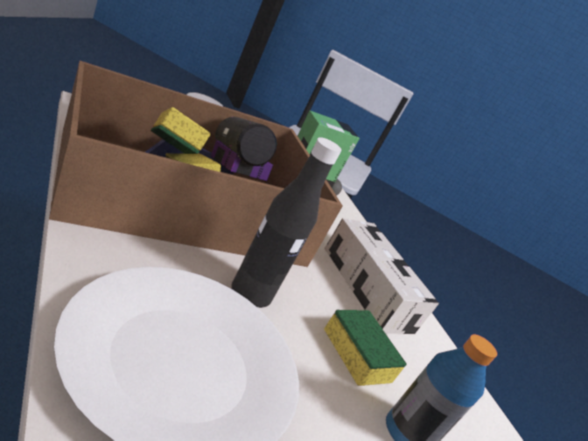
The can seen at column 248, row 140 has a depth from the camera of 0.767 m.
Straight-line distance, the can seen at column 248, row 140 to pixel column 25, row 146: 1.763 m.
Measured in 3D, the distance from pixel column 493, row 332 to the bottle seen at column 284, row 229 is 2.339 m.
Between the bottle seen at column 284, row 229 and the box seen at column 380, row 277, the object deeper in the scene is the box.
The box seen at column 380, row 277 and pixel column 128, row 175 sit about 0.383 m from each other.
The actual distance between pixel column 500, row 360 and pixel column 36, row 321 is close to 2.356 m.
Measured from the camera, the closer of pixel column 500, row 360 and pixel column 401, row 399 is pixel column 401, row 399.
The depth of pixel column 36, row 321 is 0.489 m.
